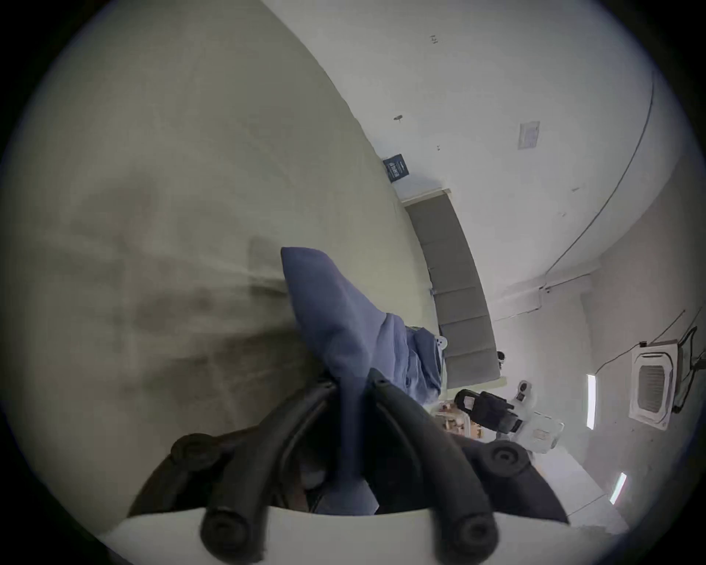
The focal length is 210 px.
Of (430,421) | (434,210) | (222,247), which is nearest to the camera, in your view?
(430,421)

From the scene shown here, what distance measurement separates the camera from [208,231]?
0.285 ft

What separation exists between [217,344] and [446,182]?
1481 millimetres

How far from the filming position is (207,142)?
0.286 ft

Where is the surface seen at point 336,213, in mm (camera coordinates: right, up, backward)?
(-21, 86, -247)

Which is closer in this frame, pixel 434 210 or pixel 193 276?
pixel 193 276

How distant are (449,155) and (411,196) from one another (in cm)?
39.3

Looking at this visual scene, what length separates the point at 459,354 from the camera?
2.936 ft

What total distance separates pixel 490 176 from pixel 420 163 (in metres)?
0.568

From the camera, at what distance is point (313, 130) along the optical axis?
0.242m

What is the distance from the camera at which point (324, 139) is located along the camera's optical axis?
271mm

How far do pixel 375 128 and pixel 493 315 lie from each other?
5628 mm

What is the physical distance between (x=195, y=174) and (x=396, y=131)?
42.46 inches

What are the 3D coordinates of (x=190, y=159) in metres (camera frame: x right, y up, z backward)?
(-0.089, 0.068, -0.077)

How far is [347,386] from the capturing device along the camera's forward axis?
8.9cm

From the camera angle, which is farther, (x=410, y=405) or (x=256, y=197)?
(x=256, y=197)

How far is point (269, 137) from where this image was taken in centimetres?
14.6

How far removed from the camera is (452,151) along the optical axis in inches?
37.64

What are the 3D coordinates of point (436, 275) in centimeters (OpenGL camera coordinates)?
(44.4, 4.3, -105.6)

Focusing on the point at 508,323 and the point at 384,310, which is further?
the point at 508,323

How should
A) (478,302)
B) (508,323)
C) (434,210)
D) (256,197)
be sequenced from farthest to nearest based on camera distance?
(508,323), (434,210), (478,302), (256,197)

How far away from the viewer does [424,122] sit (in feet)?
2.601

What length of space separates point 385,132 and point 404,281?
31.69 inches
